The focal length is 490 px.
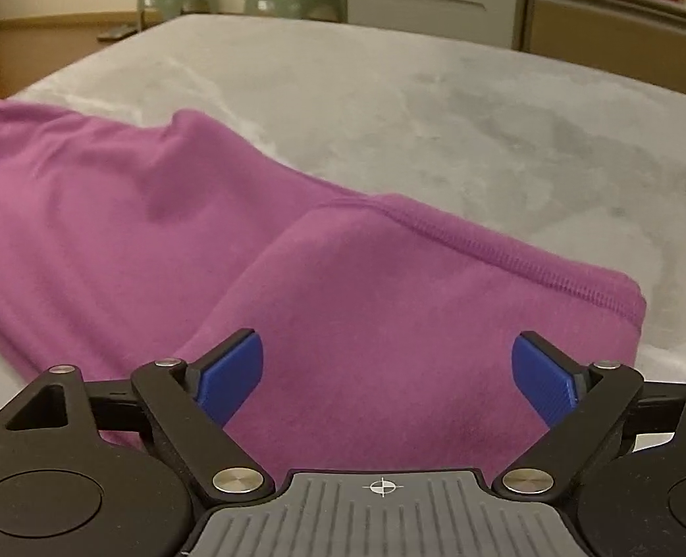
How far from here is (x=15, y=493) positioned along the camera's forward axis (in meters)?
0.054

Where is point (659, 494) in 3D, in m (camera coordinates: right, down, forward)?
(0.041, 0.030, 0.051)

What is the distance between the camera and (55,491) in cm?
5.6

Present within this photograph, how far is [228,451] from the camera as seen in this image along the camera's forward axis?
2.79 inches

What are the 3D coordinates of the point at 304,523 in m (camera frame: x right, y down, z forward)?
(-0.005, 0.031, 0.057)

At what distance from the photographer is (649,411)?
0.076 meters

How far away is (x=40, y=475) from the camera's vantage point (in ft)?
0.192

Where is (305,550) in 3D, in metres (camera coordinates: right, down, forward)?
(-0.005, 0.033, 0.053)

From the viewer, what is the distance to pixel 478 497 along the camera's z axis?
0.193 ft

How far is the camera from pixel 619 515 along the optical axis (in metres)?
0.050

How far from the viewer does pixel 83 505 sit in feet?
0.180

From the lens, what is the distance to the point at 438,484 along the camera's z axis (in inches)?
2.47
